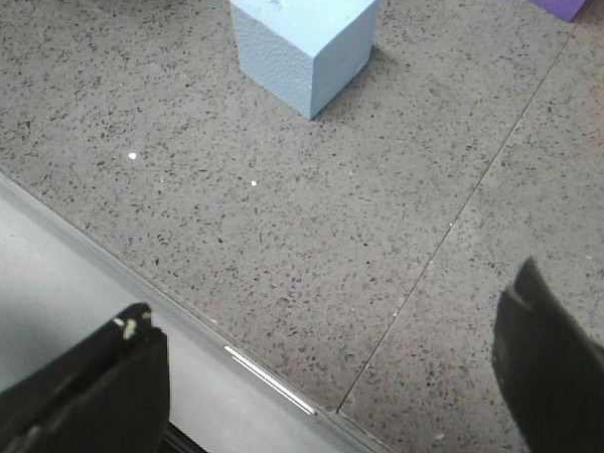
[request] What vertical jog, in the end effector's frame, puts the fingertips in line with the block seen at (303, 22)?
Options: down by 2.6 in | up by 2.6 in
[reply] up by 2.6 in
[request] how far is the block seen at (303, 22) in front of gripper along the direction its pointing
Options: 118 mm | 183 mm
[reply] 183 mm
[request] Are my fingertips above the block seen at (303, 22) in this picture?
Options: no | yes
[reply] no
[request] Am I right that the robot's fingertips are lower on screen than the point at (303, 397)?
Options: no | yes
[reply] no
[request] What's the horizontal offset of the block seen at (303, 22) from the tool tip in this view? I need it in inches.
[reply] left by 0.5 in
